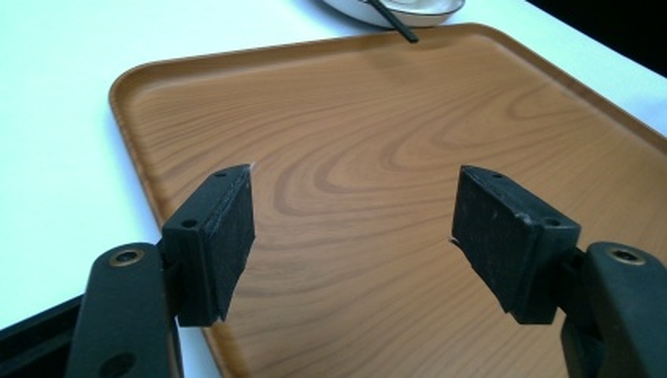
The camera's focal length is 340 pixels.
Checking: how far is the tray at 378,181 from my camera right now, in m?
0.196 m

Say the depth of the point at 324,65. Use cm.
26.1 cm

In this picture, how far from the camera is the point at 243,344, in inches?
5.0 in

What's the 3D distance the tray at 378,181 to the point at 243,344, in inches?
4.3 in

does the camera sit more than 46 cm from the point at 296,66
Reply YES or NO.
NO

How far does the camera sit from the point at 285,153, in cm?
19.4 cm

